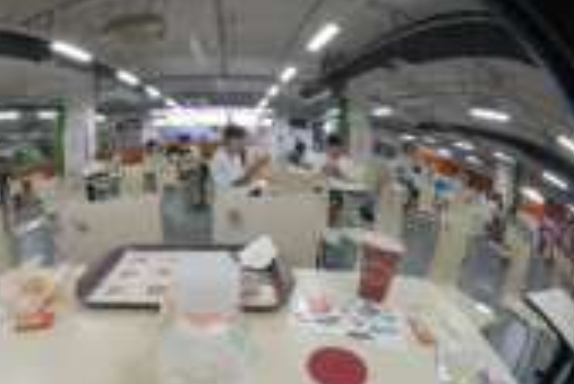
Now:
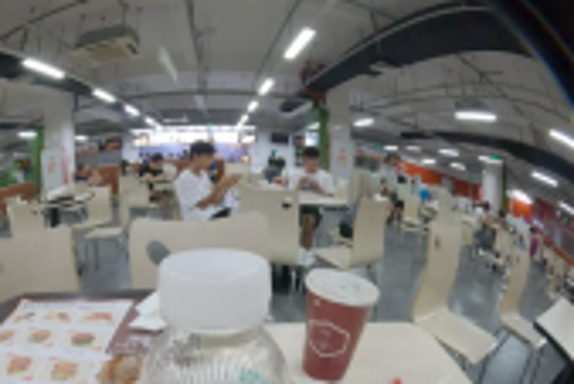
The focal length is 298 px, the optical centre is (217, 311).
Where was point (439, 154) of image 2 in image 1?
[455, 147]
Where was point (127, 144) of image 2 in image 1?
[146, 124]
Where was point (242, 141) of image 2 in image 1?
[261, 123]
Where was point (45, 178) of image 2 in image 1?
[66, 157]
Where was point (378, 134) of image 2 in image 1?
[396, 123]
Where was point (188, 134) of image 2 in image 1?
[207, 115]
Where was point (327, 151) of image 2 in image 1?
[347, 138]
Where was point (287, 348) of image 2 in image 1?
[345, 284]
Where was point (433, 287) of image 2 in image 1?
[442, 265]
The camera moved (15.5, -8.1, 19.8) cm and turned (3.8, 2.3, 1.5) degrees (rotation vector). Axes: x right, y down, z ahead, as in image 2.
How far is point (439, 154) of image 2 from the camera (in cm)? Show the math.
In image 1: (455, 147)
Lens distortion: too large to triangulate
Estimated depth ≈ 495.0 cm
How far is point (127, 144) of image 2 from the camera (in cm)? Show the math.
In image 1: (146, 124)
Lens distortion: too large to triangulate
Estimated depth ≈ 662.9 cm
